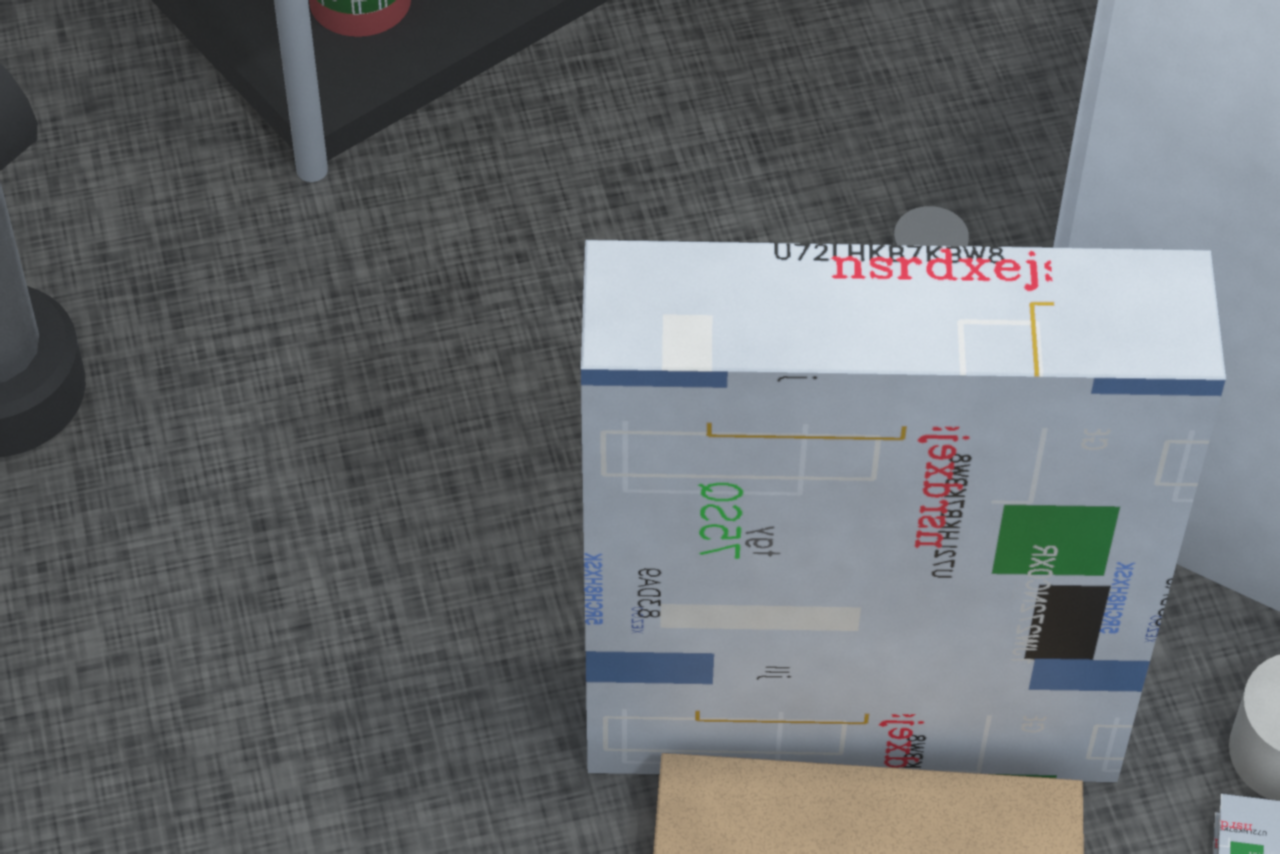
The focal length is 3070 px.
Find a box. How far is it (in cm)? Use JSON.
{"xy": [885, 498], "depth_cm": 106.3}
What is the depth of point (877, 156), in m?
1.415
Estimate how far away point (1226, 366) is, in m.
1.174
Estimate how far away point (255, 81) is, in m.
1.417
